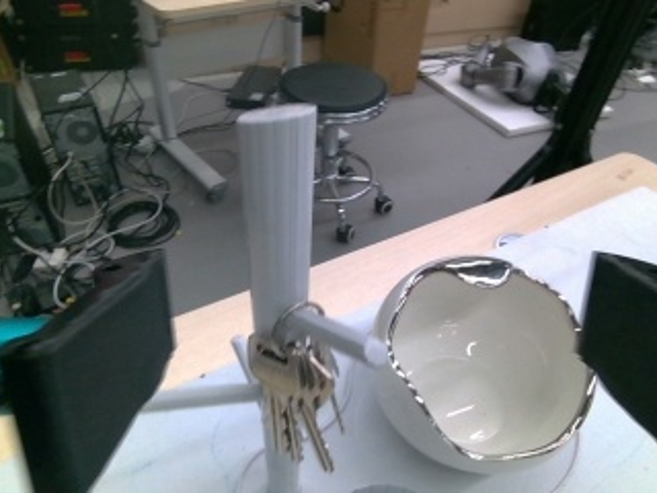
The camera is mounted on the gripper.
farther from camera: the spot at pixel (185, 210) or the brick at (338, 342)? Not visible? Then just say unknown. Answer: unknown
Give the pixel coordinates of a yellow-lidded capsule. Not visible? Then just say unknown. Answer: unknown
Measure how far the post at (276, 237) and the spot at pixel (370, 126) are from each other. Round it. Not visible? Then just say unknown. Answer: 2.0 metres
